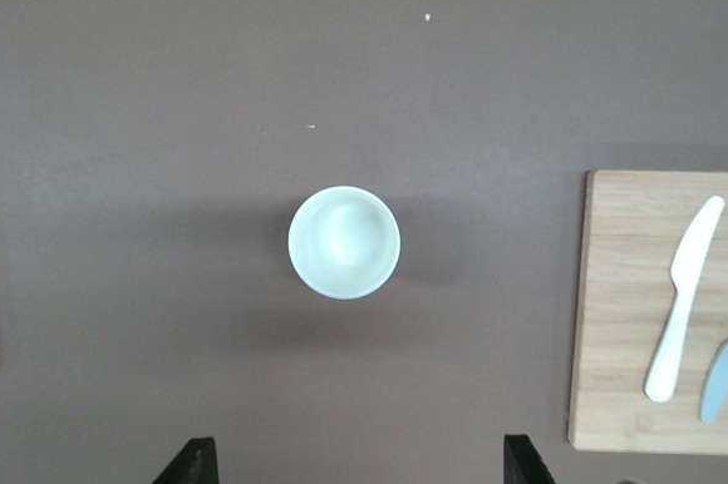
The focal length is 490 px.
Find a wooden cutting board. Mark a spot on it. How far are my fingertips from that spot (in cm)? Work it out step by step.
Where the fingertips would meet: at (360, 443), depth ≈ 16.4 cm
Wooden cutting board: at (615, 326), depth ≈ 40.0 cm
Forward = object depth − fingertip depth = 40.0 − 16.4 = 23.6 cm
Right of the fingertips ≈ 19.6 cm
Down from the fingertips ≈ -1.0 cm
Straight-line distance = √(forward² + right² + down²) = √(23.6² + 19.6² + (-1.0)²) = 30.7 cm
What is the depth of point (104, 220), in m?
0.412
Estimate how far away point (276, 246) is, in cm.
41.2
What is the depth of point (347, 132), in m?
0.400
